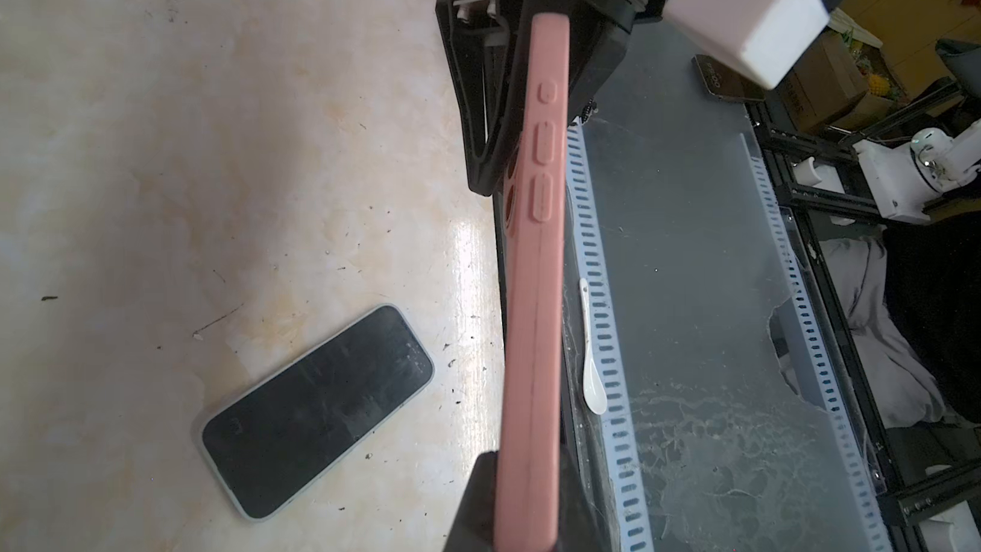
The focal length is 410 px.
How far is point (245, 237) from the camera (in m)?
0.318
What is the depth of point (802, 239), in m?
0.662
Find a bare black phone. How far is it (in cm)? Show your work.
Location: (299, 420)
Endpoints: (287, 366), (347, 451)
Size in pixels = sqrt((347 - 287)^2 + (451 - 366)^2) = 104 px
True size ≈ 7.2 cm
Depth = focal length * true size / size in pixels = 410 * 7.2 / 104 = 28.4 cm
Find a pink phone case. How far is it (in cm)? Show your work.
Location: (536, 174)
Endpoints: (507, 317), (560, 319)
Size in pixels = sqrt((560 - 507)^2 + (319 - 317)^2) = 53 px
True size ≈ 1.0 cm
Depth = focal length * true size / size in pixels = 410 * 1.0 / 53 = 7.7 cm
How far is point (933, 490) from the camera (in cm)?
56.1
